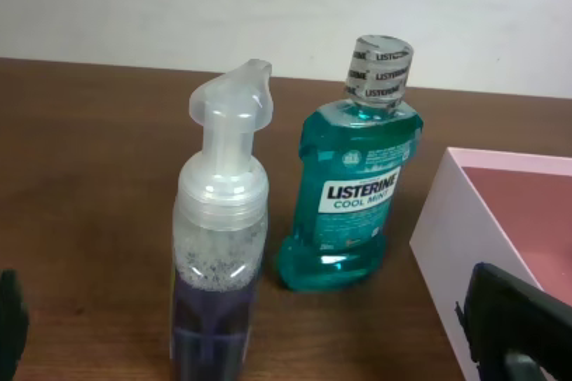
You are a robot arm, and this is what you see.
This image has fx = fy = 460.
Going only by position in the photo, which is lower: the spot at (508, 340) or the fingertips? In the photo, the spot at (508, 340) appears lower than the fingertips.
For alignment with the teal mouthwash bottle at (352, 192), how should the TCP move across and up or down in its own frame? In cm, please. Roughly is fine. Go 6 centimetres right and 8 centimetres down.
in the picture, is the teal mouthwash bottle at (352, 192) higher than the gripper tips Yes.
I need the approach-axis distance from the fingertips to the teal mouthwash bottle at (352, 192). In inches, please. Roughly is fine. About 6 inches, forward only.
